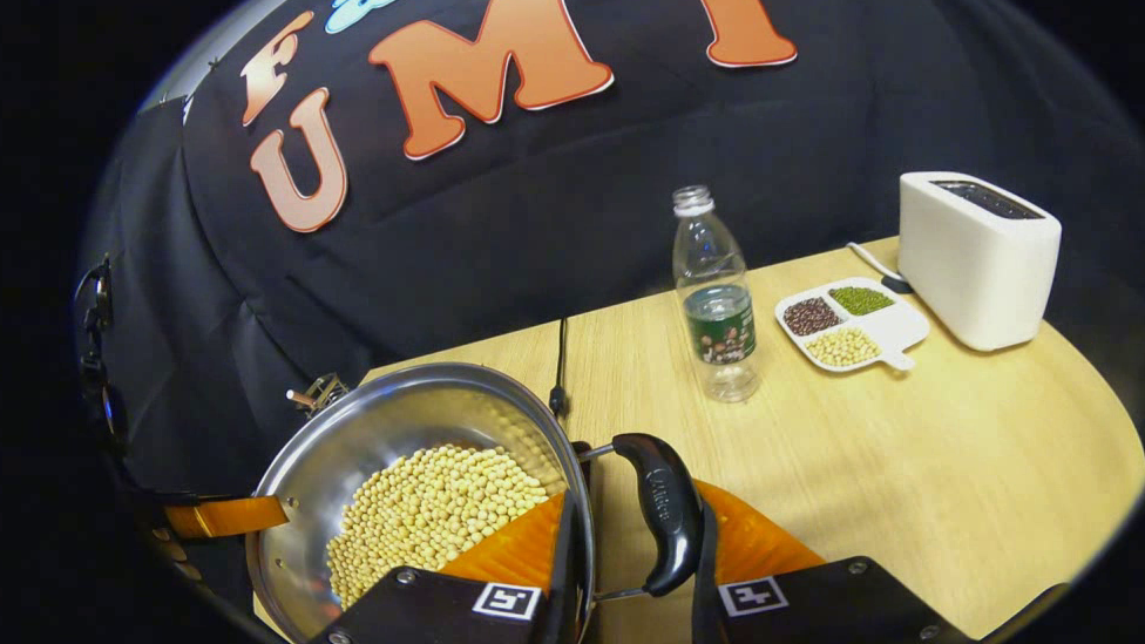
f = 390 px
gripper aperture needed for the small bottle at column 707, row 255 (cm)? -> about 5.7 cm
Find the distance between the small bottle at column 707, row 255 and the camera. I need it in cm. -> about 28.1 cm
